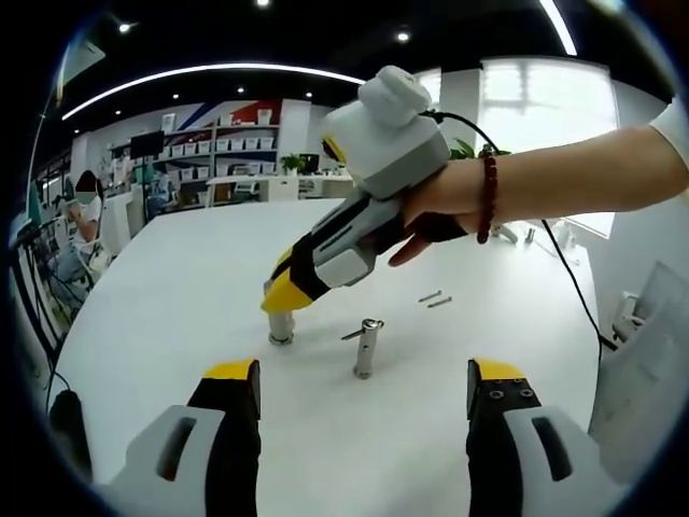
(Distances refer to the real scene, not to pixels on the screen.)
Pixel (x=423, y=84) and pixel (x=390, y=203): distance? Answer in a sentence. My estimate is 4.001 m.
How far away does pixel (x=434, y=78) sit from the point where this was shot? Tell me briefly. Roughly 2.540 m.
What distance separates pixel (x=199, y=256) from the camera? Tell me briefly. About 0.388 m from the camera.
Depth reading at pixel (x=423, y=84)? Tell me briefly. 2.752 m.
Which is closest to the camera between pixel (x=303, y=298) and pixel (x=390, y=203)? Tell me briefly. Should be pixel (x=390, y=203).
Tell me the distance from the viewpoint to pixel (x=270, y=106). Answer in a sentence. It's 4.289 m away.
i need the depth for pixel (x=335, y=449)
Tell me briefly. Somewhere near 0.126 m.
How long would a straight line from pixel (x=199, y=256) to pixel (x=335, y=449) be? Tell me briefly. Roughly 0.433 m.
